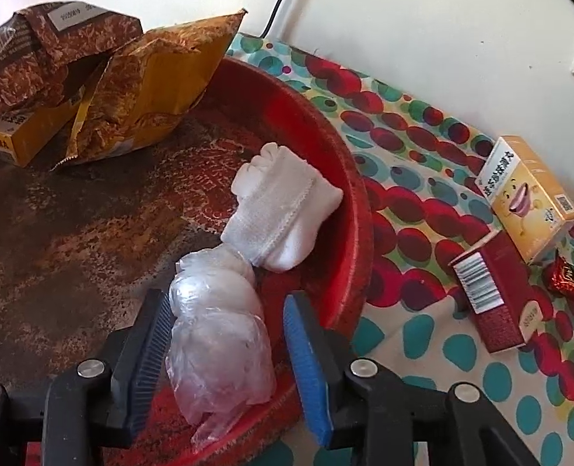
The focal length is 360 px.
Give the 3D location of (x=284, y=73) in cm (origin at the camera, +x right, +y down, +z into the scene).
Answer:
(0.1, -15.2, 32.1)

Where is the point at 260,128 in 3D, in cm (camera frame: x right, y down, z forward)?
(-1.8, -7.6, 25.3)

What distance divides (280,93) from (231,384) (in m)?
0.189

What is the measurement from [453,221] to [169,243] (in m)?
0.192

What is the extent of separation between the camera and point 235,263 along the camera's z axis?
0.149m

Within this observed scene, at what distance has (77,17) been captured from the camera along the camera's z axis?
0.489 ft

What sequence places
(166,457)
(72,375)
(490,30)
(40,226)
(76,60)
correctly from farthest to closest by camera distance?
(490,30) > (40,226) > (76,60) > (166,457) > (72,375)

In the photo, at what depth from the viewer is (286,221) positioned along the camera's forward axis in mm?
155

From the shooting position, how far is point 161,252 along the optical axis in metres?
0.180

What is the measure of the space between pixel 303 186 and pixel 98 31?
14.6cm

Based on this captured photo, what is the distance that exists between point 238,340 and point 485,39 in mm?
307

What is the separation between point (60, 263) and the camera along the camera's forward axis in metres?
0.162

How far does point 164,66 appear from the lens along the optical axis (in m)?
0.165

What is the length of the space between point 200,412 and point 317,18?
0.348 m

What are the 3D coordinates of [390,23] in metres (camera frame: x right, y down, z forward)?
(0.104, -0.189, 0.283)

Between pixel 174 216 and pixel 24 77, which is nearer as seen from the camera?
pixel 24 77

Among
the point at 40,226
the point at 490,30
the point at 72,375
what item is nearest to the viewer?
the point at 72,375

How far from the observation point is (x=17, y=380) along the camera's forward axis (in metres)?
0.119

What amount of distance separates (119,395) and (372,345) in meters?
0.128

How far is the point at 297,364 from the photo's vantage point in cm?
9.8

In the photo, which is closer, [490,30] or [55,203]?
[55,203]

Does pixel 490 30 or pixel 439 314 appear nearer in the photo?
pixel 439 314

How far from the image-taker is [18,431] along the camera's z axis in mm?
55
